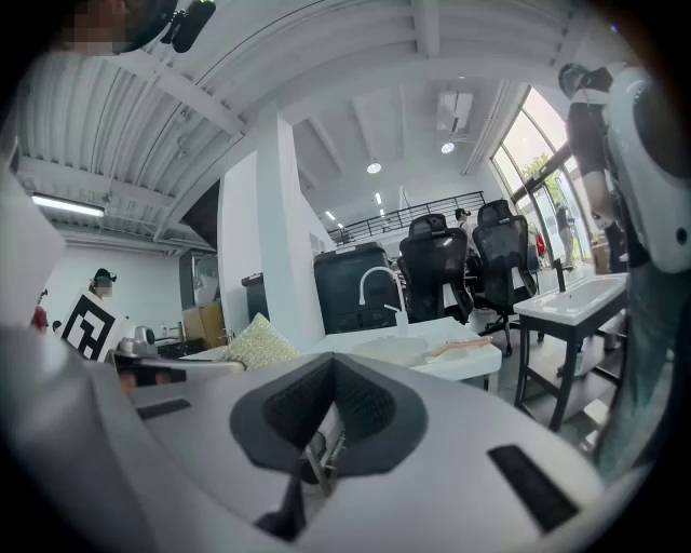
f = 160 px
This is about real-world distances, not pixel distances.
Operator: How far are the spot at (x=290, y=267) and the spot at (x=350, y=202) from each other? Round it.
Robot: 580 centimeters
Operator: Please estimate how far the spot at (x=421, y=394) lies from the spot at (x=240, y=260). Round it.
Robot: 184 centimeters
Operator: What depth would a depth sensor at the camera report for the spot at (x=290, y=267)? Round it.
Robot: 82 centimeters
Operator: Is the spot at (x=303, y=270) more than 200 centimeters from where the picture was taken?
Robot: no
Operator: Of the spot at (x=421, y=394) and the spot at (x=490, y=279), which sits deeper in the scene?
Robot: the spot at (x=490, y=279)
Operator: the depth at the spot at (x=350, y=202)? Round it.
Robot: 590 centimeters
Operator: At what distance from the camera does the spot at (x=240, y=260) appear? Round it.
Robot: 154 centimeters
